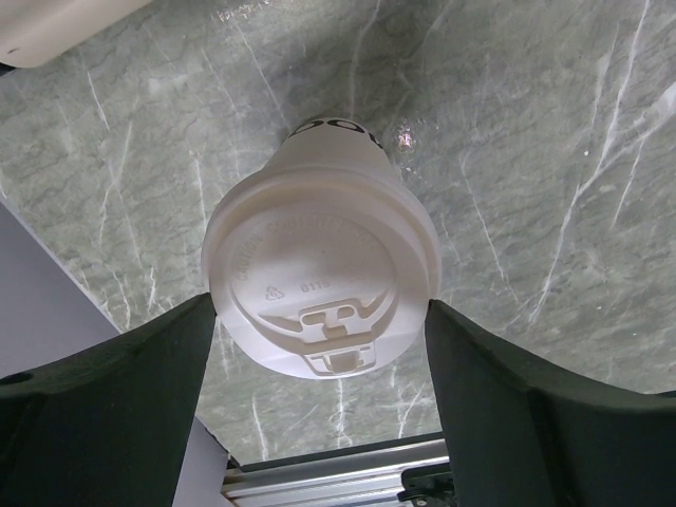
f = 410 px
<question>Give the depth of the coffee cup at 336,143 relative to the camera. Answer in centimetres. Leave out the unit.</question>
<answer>17.4</answer>
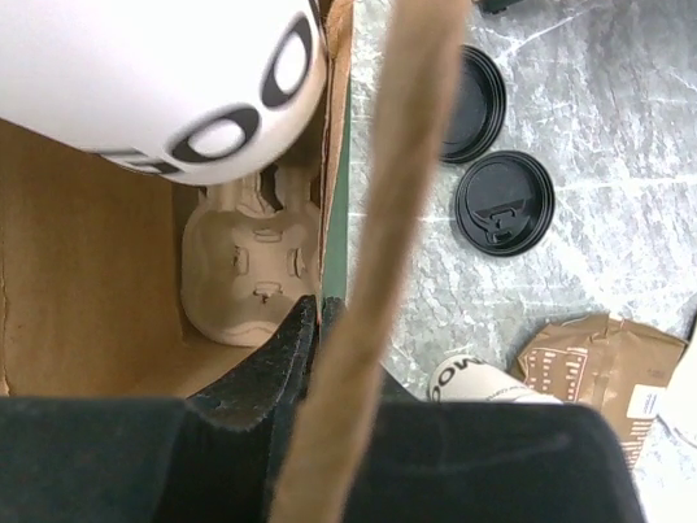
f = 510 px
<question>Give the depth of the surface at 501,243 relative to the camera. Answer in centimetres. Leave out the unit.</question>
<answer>45.8</answer>
